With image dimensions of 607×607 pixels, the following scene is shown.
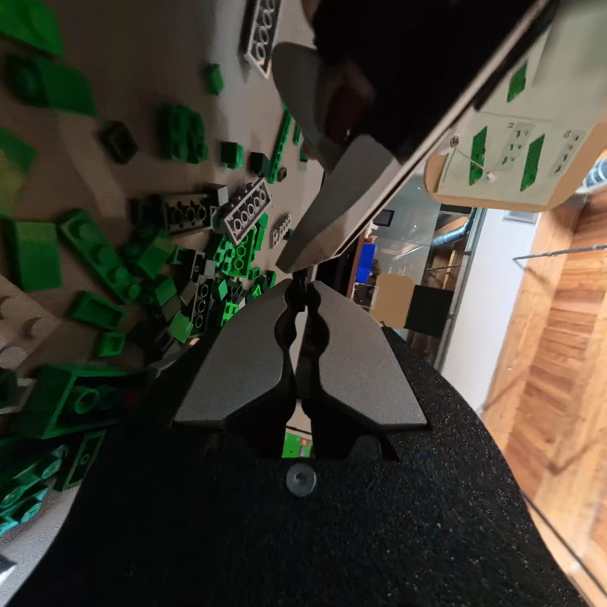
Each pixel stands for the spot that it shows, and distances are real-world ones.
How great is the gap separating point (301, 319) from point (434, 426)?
472mm

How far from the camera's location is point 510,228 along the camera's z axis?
3385 millimetres

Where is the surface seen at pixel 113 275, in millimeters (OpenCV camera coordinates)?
(-57, -8, 77)

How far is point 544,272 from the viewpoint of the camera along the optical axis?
3317mm

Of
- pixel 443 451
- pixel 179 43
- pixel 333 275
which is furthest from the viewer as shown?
pixel 333 275

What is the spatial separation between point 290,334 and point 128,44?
0.10 m

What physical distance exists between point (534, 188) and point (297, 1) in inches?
15.50

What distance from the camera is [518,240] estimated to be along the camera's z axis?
11.064 feet

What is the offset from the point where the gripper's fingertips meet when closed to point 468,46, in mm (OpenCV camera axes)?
(36, -47, -87)

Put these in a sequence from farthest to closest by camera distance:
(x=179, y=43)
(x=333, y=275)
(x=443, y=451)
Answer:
(x=333, y=275)
(x=179, y=43)
(x=443, y=451)

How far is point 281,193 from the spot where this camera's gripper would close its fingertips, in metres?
0.12

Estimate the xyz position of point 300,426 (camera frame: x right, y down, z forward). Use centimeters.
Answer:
(-4.4, 202.1, 420.1)

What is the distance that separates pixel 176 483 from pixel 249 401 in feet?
0.07

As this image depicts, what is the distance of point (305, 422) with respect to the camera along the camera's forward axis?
418.8cm

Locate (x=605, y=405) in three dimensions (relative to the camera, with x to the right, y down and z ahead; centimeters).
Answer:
(268.0, 90.4, 225.7)

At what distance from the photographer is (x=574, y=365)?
282.4cm

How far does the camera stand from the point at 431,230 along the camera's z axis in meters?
3.61

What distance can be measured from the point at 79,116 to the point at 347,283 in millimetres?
1690

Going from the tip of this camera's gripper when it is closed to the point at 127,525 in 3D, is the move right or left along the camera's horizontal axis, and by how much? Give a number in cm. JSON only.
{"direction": "left", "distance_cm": 3.0}

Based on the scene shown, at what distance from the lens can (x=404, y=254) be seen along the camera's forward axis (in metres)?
3.73

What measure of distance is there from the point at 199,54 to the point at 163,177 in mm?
51

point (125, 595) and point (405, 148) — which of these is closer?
point (125, 595)

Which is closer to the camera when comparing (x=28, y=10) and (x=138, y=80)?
(x=28, y=10)

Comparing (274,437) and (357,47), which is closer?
(357,47)

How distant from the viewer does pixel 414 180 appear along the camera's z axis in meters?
3.57

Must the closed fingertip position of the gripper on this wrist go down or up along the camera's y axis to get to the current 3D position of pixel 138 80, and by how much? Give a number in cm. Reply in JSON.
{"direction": "up", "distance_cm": 5.7}

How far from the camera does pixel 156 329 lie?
0.09 metres
